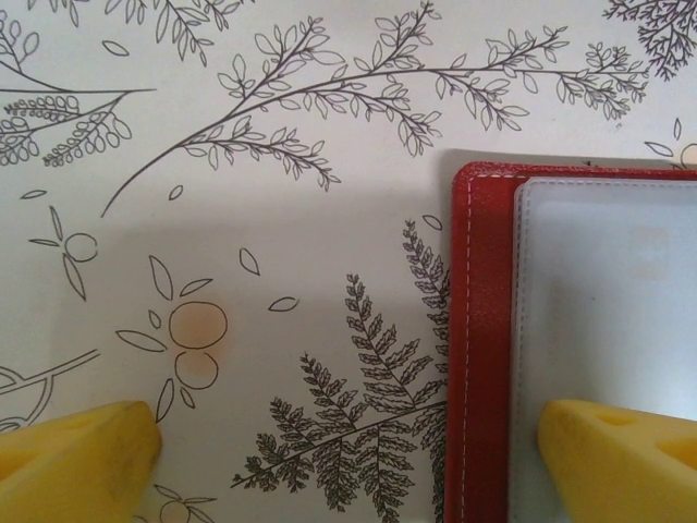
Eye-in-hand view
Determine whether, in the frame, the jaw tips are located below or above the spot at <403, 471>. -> above
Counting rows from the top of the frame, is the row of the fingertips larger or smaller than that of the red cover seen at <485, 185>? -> larger
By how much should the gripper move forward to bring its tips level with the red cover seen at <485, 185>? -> about 2.5 cm
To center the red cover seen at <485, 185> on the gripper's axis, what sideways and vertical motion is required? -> right 2.8 cm and up 4.5 cm
